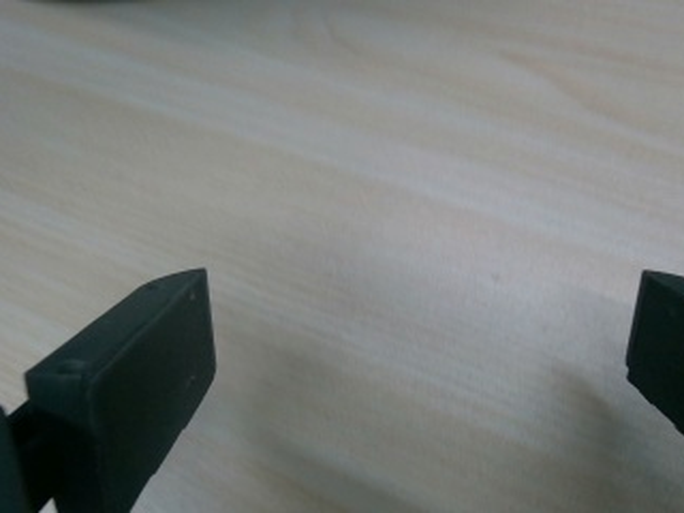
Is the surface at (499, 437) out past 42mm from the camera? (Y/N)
Y.

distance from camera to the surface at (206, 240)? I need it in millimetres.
136mm.

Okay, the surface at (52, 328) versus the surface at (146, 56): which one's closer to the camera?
The surface at (52, 328).

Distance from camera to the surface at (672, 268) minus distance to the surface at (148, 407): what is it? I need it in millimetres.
45mm.

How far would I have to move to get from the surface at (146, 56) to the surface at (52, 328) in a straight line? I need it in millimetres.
107mm.

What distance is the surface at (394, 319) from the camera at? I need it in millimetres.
118mm.

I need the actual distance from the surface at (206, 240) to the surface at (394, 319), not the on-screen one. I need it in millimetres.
59mm.

